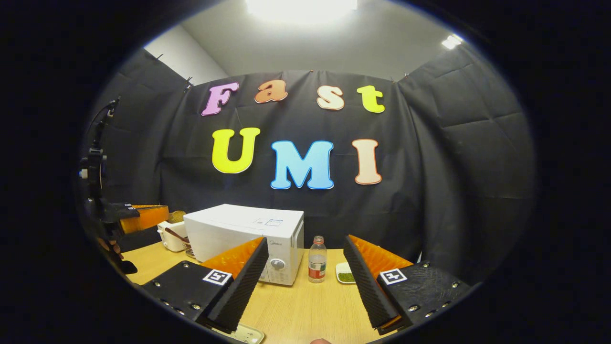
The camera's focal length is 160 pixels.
The depth of the microwave seen at <243, 229> is 38.2 cm.
The depth of point <206, 231> is 38.6 cm.
The camera sees point <324, 198> at a depth of 83.1 cm.
Going straight from the microwave seen at <243, 229> to point <206, 231> covers 14.5 cm.
Measured in 3D, the distance from point <204, 204> to point <324, 198> is 80.2 cm.
Point <233, 109> is at a depth of 91.4 cm.
